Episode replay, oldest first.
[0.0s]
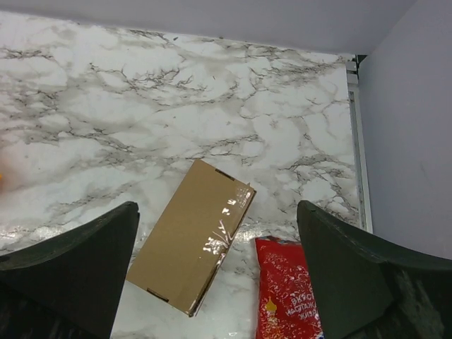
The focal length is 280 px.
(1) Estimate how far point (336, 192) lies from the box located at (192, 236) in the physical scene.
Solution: 25.1 centimetres
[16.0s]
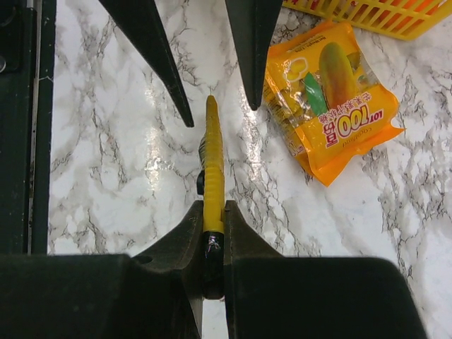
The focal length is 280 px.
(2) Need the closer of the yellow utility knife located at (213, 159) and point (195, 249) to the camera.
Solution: point (195, 249)
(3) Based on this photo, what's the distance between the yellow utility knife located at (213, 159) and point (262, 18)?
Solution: 6.9 centimetres
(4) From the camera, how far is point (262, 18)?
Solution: 12.4 centimetres
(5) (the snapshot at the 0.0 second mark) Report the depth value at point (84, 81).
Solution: 45.4 centimetres
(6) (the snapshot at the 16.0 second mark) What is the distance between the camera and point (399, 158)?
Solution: 39.0 centimetres
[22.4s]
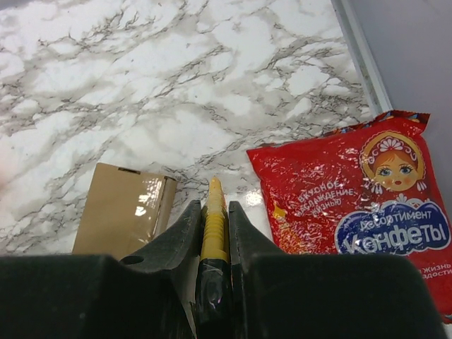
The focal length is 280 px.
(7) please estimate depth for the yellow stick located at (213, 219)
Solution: 12.1 centimetres
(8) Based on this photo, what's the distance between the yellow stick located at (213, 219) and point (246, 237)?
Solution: 3.0 centimetres
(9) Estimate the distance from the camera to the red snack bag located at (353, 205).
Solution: 30.5 centimetres
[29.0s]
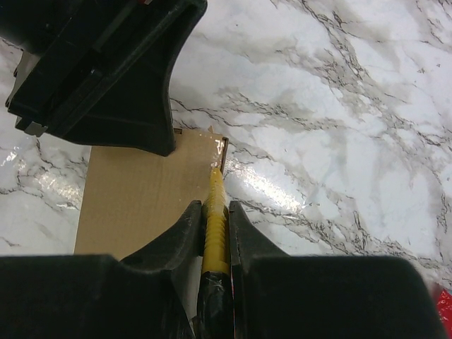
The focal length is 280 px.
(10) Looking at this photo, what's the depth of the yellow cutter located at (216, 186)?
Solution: 15.9 centimetres
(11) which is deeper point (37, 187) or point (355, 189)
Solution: point (355, 189)
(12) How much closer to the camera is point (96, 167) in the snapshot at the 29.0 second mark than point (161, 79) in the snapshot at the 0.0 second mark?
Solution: 26.6 centimetres
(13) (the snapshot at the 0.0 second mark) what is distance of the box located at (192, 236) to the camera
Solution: 36.0 centimetres
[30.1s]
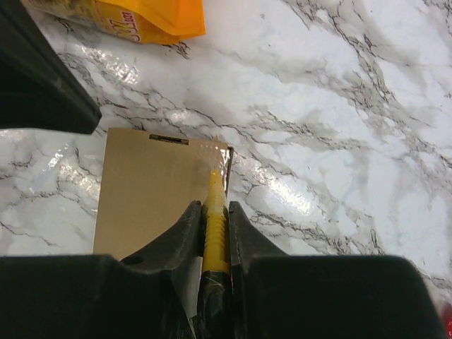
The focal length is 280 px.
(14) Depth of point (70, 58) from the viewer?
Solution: 24.9 centimetres
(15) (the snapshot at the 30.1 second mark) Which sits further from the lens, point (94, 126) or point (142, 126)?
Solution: point (142, 126)
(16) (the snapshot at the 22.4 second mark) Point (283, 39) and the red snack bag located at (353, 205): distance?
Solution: 25.6 centimetres
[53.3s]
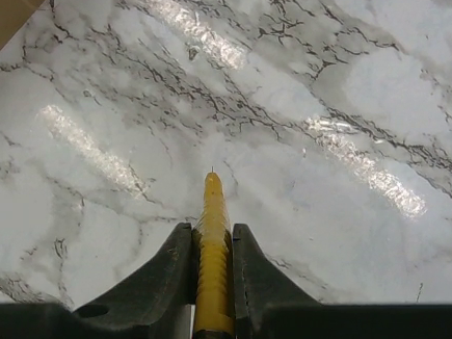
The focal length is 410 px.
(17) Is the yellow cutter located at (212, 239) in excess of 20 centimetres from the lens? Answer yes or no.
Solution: no
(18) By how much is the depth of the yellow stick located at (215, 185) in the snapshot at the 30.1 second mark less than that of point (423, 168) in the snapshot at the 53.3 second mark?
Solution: 8.1 centimetres
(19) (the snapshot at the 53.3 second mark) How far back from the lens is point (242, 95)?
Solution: 24.7 centimetres
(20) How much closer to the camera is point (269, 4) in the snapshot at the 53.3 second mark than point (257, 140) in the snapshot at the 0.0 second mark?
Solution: 22.6 centimetres
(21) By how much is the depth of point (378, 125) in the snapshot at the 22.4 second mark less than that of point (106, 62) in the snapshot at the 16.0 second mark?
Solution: 10.4 centimetres
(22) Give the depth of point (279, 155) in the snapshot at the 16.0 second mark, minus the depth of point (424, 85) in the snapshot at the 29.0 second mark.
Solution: 11.2 centimetres
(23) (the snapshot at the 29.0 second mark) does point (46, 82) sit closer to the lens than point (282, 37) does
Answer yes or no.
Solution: yes
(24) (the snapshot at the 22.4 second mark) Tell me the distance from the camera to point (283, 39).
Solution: 40.4 centimetres
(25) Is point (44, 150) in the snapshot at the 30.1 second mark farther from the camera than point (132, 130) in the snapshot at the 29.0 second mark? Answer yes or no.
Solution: yes
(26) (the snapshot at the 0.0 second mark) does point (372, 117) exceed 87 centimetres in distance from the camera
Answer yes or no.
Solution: no
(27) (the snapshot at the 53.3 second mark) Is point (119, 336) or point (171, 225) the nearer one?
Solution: point (119, 336)
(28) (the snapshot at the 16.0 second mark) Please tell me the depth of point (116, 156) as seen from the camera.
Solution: 40.9 centimetres
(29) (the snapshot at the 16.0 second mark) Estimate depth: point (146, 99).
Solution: 41.8 centimetres
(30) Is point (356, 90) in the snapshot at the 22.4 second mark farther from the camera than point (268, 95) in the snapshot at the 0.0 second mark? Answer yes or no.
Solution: no
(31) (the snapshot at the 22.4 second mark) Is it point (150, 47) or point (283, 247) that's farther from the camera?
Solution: point (150, 47)
